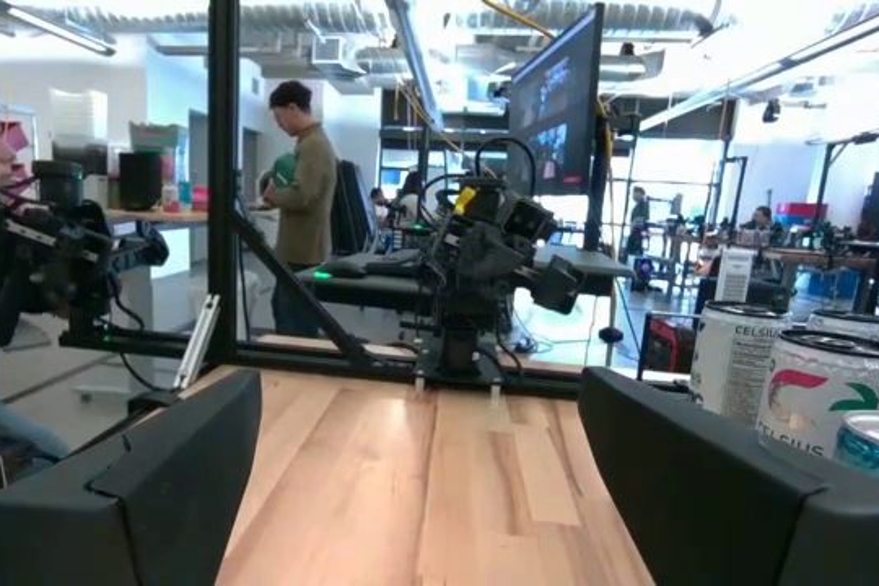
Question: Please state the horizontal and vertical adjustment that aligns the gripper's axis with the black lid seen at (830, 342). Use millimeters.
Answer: right: 246; down: 73

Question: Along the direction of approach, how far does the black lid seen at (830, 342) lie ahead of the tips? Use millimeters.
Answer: 174

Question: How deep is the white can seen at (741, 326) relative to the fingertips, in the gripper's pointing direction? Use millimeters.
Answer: 245

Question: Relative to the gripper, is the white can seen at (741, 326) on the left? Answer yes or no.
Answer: No

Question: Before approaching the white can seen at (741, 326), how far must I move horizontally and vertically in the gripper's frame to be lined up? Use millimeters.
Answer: right: 247; down: 95

